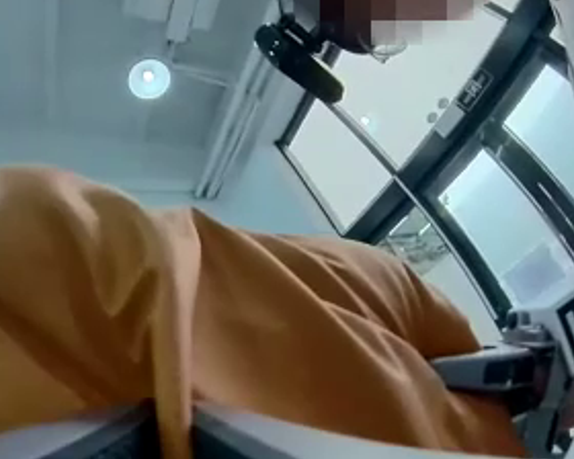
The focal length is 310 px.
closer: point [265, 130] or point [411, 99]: point [411, 99]
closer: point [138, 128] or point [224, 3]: point [224, 3]
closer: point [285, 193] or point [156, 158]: point [285, 193]
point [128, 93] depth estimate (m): 4.0
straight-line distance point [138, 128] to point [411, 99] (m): 3.9
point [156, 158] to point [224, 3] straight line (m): 2.5
